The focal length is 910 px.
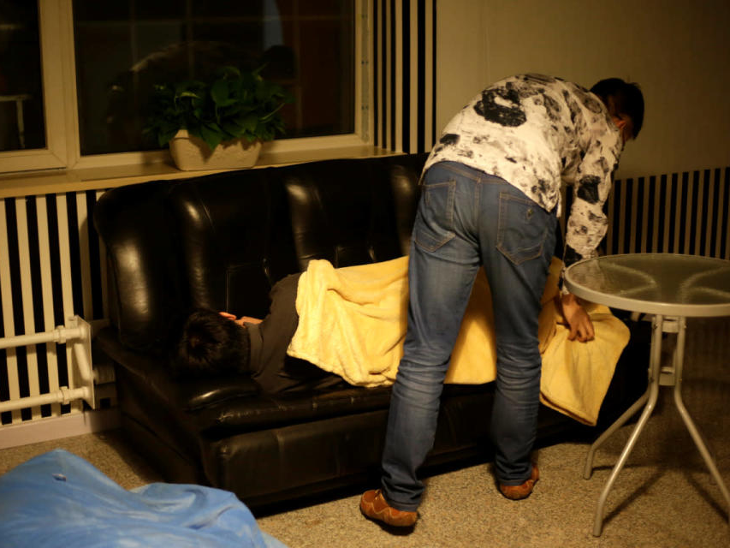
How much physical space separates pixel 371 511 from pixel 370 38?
1.95 metres

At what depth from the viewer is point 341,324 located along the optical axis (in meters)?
2.43

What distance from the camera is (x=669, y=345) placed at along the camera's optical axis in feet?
11.7

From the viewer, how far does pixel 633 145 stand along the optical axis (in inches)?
162

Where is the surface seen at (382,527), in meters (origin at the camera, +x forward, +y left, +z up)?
(2.40, -0.05, -0.66)

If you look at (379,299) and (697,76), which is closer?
(379,299)

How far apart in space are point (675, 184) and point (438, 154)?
2390mm

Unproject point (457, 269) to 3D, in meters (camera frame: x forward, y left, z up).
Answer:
(2.21, -0.22, 0.01)

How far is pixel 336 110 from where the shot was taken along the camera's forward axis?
3.63m

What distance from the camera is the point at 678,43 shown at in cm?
419

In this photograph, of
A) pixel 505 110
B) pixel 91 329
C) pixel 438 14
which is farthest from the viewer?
pixel 438 14

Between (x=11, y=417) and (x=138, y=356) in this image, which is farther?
(x=11, y=417)

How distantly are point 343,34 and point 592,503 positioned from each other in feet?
6.63

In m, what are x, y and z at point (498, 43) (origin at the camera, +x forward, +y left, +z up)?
(3.65, -0.53, 0.92)

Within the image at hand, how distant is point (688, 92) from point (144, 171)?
8.51ft

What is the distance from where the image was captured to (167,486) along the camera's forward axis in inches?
72.2

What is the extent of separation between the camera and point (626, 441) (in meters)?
2.89

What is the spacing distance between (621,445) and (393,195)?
3.51 ft

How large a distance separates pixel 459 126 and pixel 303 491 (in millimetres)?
1040

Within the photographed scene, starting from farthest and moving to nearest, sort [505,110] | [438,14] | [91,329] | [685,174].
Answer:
[685,174] → [438,14] → [91,329] → [505,110]

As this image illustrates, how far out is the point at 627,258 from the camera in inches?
108

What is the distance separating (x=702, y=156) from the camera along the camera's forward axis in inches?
172

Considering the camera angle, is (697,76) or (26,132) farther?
(697,76)
